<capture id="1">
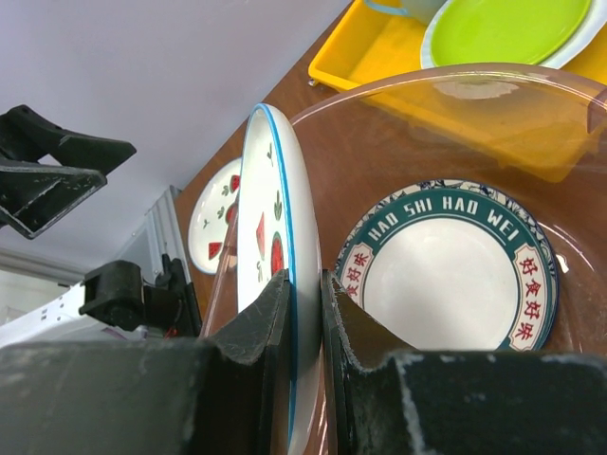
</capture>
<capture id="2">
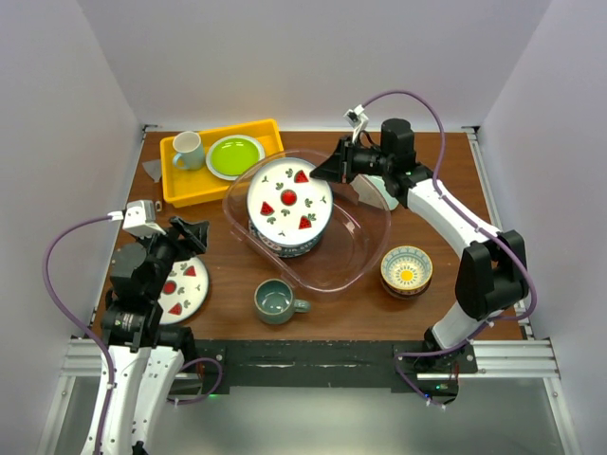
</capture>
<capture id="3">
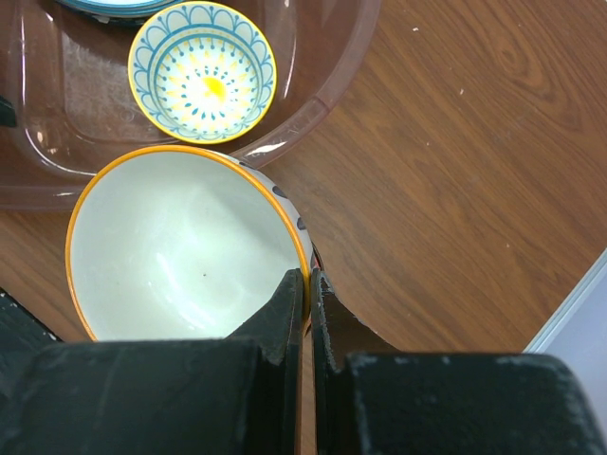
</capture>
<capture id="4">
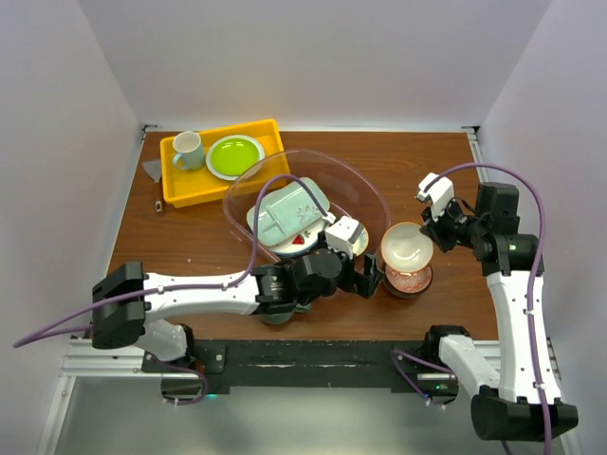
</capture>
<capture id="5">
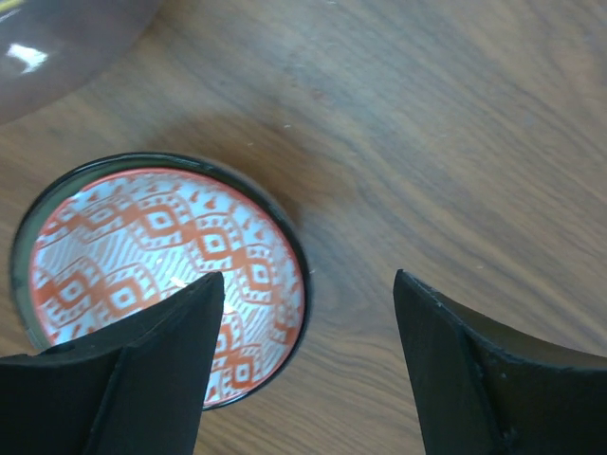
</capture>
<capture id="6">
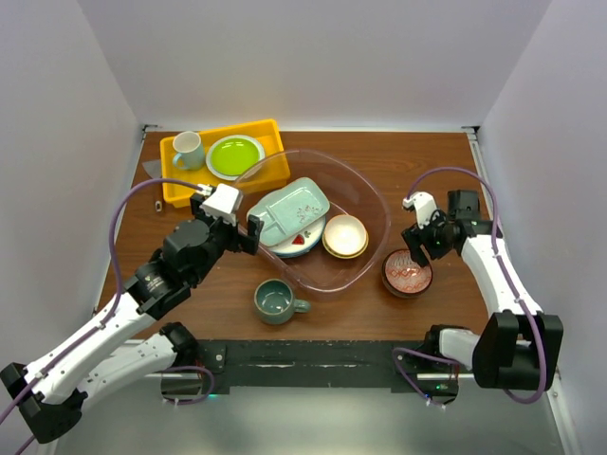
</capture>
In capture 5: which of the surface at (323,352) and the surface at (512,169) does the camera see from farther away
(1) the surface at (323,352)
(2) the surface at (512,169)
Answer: 1
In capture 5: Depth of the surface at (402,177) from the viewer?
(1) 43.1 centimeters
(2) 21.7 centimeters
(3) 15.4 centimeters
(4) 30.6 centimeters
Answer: 2
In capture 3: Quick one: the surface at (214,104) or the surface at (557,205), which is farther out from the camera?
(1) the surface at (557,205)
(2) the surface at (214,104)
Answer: 1
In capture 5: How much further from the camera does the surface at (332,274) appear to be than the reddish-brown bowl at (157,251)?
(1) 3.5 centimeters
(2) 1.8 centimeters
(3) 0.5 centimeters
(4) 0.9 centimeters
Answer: 1
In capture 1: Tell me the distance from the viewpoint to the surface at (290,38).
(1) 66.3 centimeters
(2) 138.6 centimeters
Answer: 1
